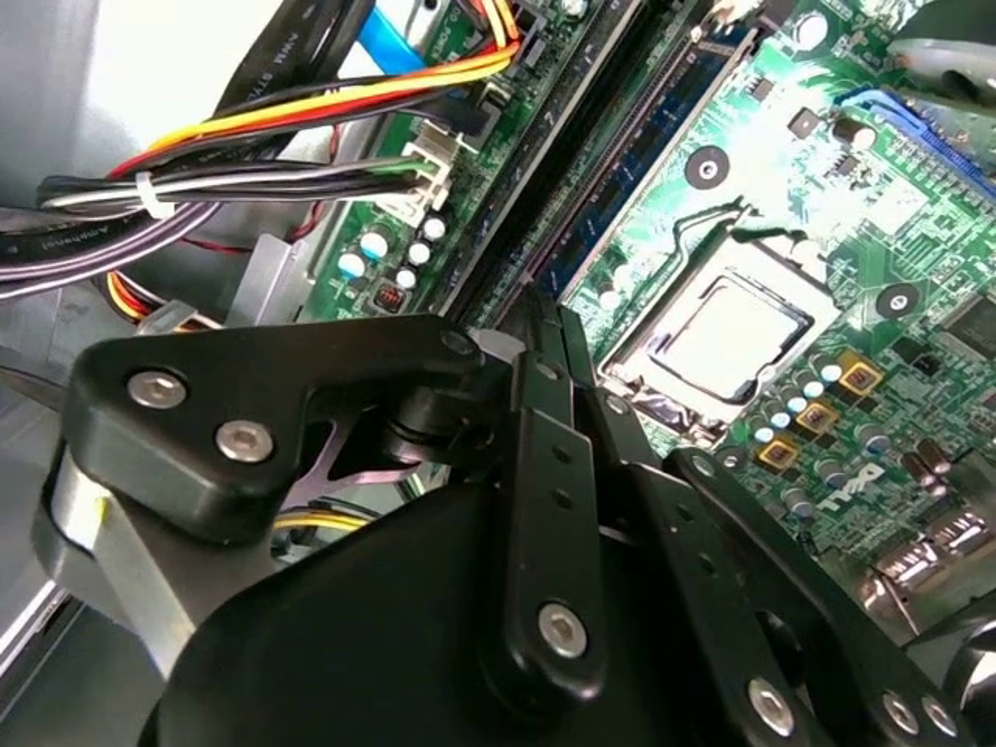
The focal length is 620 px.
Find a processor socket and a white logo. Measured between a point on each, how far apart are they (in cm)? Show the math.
Processor socket: at (721, 333), depth ≈ 19.0 cm
White logo: at (869, 473), depth ≈ 22.3 cm
Difference across the image ≈ 8.3 cm
Depth difference = 22.3 − 19.0 = 3.3 cm
Total distance = √(difference across the image² + depth difference²) = √(8.3² + 3.3²) = 8.9 cm
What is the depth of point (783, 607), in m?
0.097
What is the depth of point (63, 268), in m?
0.129
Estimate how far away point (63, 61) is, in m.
0.179
